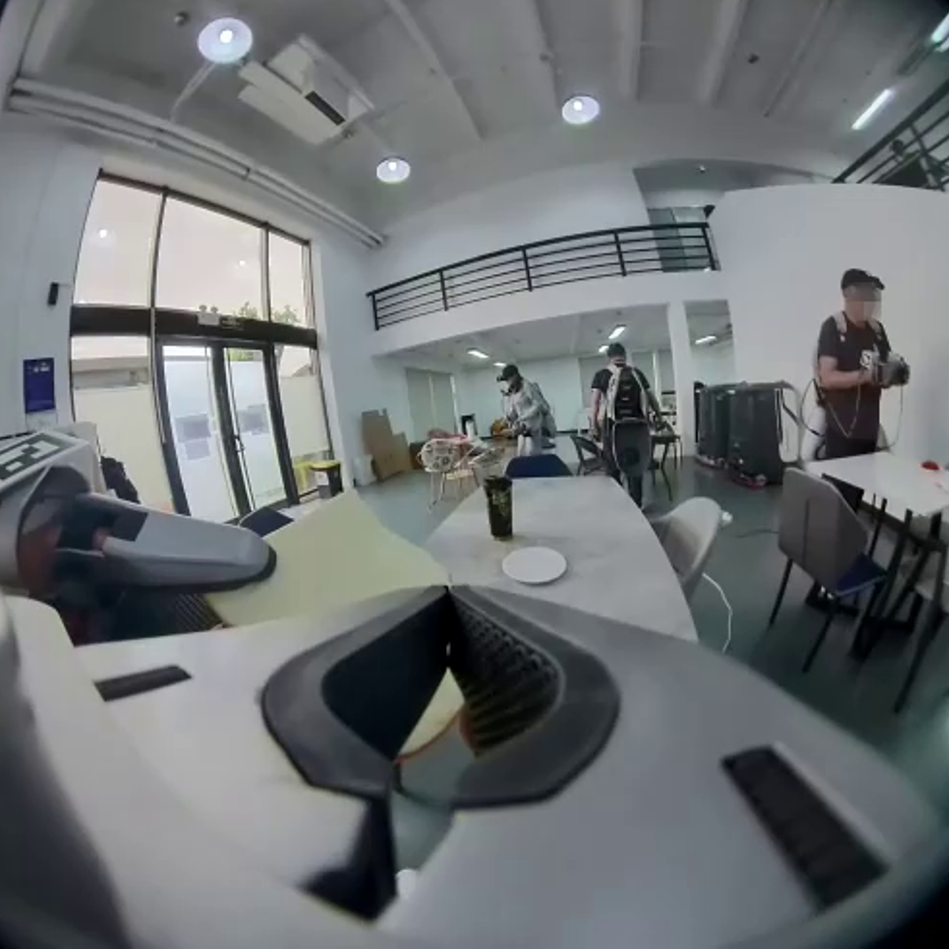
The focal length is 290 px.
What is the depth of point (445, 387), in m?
7.508
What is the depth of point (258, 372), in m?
3.627
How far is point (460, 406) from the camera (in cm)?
780.3
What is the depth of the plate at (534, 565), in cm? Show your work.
True span ≈ 16.0 cm
Opposite edges: (501, 565), (567, 565)
Span in pixels = 567 − 501 = 66 px
Distance = focal length × true span / span in pixels = 290 × 16.0 / 66 = 70.3 cm
